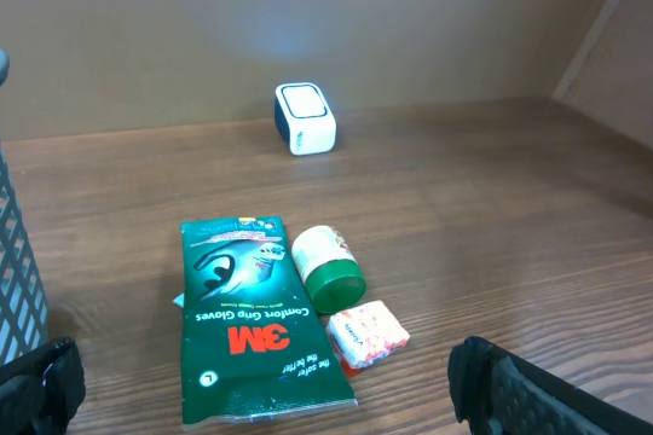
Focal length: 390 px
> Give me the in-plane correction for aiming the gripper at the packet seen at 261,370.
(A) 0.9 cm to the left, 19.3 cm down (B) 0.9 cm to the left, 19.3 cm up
A
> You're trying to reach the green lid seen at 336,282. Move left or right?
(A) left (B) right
B
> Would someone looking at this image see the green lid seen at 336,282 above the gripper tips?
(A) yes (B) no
A
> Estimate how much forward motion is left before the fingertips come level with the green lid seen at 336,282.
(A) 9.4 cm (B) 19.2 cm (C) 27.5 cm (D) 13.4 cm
C
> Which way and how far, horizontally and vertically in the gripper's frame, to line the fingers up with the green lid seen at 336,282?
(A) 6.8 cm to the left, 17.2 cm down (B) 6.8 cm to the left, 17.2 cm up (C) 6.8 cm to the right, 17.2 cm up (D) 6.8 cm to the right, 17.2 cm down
D
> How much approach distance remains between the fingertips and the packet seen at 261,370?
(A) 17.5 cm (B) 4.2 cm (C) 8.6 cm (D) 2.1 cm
A
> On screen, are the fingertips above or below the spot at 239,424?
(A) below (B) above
B
